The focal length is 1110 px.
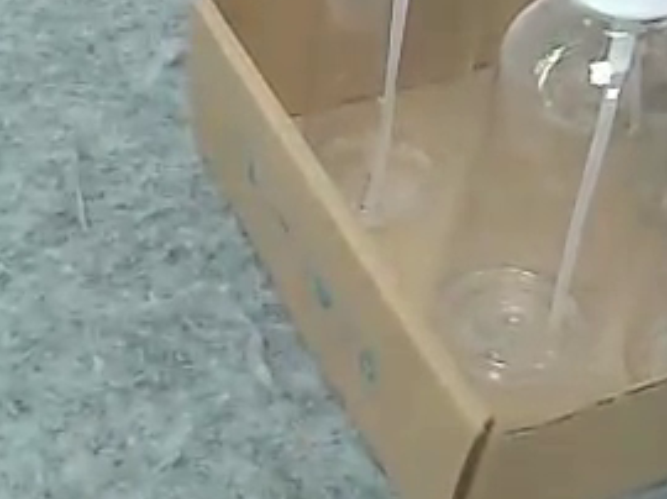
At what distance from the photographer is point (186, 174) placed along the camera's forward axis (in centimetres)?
32.6

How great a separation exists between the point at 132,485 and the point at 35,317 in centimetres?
5.9

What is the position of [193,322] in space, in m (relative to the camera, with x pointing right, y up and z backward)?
(-0.036, -0.019, -0.287)

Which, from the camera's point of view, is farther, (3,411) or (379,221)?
(379,221)

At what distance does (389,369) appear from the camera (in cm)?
23.7

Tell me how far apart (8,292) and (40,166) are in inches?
1.98

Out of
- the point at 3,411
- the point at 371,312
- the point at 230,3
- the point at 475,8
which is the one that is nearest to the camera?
the point at 371,312

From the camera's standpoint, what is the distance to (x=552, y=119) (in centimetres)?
22.7

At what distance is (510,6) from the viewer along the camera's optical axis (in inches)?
13.89

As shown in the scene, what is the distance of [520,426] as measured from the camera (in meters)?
0.213

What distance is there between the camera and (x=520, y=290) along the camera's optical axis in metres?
0.303

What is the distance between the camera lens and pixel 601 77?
223 millimetres

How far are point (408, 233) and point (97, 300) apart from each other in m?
0.088

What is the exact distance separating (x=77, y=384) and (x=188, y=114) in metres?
0.107

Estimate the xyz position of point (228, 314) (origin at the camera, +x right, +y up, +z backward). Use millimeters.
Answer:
(-27, -17, -290)

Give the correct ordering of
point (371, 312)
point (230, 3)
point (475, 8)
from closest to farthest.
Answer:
point (371, 312), point (230, 3), point (475, 8)

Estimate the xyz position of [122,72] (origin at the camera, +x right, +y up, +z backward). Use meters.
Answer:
(-0.067, 0.057, -0.357)

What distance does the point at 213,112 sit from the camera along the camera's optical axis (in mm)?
307

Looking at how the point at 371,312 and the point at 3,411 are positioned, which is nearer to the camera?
the point at 371,312

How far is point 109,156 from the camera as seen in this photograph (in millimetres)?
330

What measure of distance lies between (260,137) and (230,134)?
2.4 cm

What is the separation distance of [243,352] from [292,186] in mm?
46

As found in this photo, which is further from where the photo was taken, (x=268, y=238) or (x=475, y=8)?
(x=475, y=8)
